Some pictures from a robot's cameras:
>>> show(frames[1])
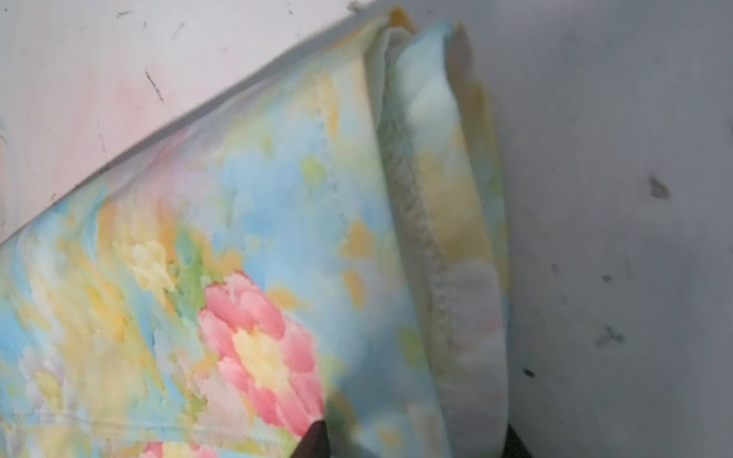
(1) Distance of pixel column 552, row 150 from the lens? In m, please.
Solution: 0.082
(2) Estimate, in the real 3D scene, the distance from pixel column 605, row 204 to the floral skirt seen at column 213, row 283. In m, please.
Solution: 0.105
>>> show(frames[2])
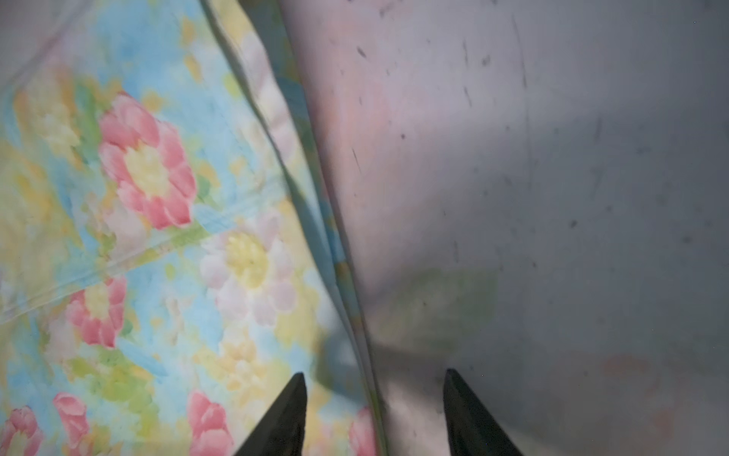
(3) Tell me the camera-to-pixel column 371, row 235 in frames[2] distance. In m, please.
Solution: 0.100
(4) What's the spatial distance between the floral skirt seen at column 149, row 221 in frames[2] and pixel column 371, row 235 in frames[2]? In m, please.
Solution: 0.103
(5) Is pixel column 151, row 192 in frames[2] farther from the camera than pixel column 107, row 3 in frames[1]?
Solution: No.
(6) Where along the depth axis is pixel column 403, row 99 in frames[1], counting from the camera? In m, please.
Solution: 0.069
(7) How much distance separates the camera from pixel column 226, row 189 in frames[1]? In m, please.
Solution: 0.098
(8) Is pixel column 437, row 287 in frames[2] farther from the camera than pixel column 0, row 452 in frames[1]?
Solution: No.
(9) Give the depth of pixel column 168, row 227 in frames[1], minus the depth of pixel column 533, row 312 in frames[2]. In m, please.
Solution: 0.029
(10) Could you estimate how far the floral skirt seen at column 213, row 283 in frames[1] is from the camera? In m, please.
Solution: 0.111
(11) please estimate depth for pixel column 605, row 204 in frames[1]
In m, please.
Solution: 0.077
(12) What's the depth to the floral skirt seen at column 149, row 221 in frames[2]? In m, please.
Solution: 0.118
